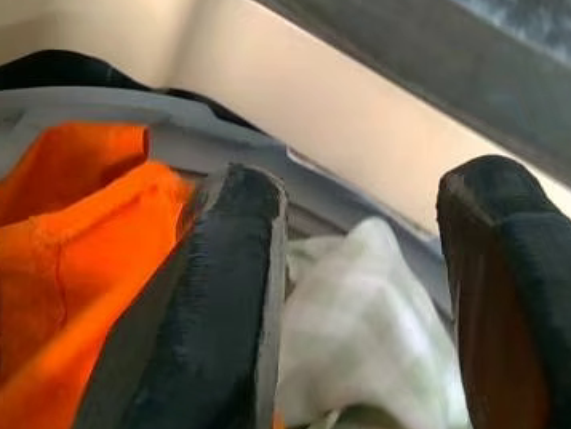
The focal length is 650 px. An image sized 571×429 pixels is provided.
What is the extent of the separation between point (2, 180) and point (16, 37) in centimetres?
7.1

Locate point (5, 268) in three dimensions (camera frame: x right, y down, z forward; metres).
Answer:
(-0.101, 0.019, 0.243)

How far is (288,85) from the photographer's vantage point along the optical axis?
1.167 ft

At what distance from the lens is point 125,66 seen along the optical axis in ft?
1.176

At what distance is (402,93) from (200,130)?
11.8cm

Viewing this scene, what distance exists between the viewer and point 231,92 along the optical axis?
1.202 feet

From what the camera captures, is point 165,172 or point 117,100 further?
point 117,100

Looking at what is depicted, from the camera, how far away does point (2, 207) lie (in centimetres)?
30.0

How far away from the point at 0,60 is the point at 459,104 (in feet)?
0.763

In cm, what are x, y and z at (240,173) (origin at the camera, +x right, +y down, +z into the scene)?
(-0.6, -0.6, 9.2)

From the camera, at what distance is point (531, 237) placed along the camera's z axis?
71mm

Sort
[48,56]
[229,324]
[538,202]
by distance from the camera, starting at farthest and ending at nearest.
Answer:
[48,56] → [538,202] → [229,324]

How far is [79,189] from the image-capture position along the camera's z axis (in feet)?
1.091

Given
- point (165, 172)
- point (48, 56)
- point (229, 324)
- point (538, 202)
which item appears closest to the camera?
point (229, 324)

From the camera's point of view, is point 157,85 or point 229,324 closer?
point 229,324

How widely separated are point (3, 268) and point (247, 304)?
205 millimetres

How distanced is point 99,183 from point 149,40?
82 millimetres

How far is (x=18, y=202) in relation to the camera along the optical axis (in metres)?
0.307

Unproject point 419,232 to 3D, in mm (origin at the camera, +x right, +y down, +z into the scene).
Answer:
(77, 10, 372)

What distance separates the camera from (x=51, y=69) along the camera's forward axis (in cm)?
36.7

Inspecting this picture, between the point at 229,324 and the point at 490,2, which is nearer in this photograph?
the point at 229,324

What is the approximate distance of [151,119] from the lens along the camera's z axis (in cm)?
37.4
